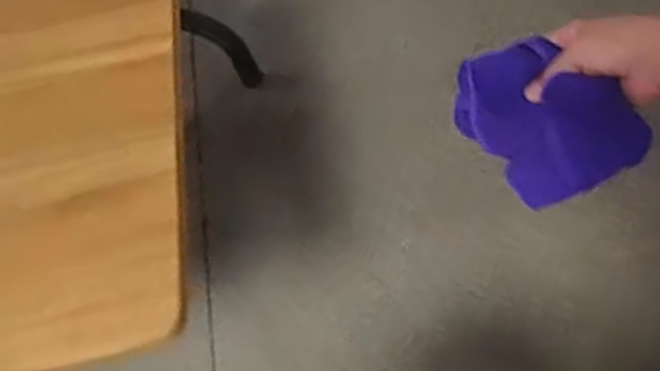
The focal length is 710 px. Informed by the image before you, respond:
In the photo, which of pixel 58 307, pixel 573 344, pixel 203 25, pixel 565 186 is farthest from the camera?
pixel 203 25

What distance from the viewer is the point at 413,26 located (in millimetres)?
1828

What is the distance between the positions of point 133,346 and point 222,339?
2.402 ft

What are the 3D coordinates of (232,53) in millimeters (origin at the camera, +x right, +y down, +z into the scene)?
(-204, -290, 1566)

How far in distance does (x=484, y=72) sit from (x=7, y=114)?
1.701 ft

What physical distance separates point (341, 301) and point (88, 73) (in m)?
0.720

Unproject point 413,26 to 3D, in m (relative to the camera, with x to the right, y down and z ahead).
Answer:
(0.220, -0.417, 1.828)

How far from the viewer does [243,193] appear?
149.0cm

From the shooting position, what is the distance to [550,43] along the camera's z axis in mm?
524

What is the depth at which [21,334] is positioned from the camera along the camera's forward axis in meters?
0.682

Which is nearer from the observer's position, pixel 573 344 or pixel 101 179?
pixel 101 179

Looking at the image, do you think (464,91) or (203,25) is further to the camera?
(203,25)

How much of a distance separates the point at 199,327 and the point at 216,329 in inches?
1.85

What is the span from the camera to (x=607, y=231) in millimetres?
1301

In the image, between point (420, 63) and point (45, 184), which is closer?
point (45, 184)

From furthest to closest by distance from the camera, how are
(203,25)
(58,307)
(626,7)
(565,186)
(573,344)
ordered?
1. (626,7)
2. (203,25)
3. (573,344)
4. (58,307)
5. (565,186)

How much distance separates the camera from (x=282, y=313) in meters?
1.363

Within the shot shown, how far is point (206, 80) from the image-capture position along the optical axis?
154.8 cm

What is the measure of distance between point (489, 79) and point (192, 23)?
107.6cm

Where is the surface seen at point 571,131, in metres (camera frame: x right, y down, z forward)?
(0.185, -0.041, 0.526)

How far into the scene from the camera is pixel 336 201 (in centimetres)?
149.5

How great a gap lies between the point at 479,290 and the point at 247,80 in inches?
26.88

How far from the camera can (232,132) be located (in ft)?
5.031
